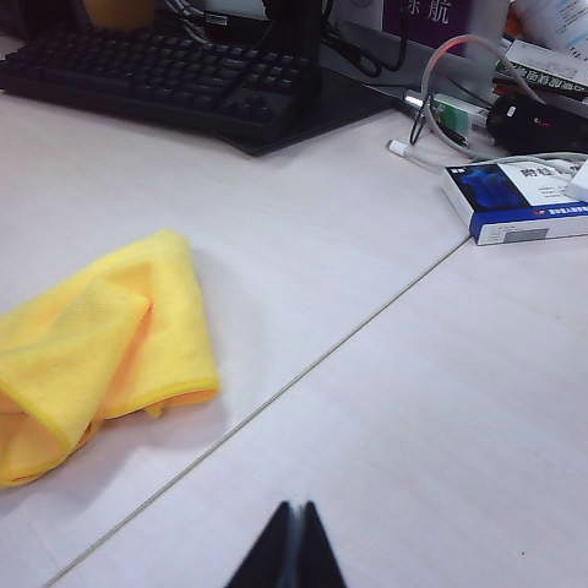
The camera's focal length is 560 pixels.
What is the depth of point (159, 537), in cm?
27.8
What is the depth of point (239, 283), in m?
0.424
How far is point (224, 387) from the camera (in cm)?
34.9
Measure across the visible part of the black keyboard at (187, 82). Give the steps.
Real span: about 35.0 cm
Endpoints: (12, 53), (305, 102)
Span in pixels = sqrt((305 - 12)^2 + (102 - 53)^2) = 297 px
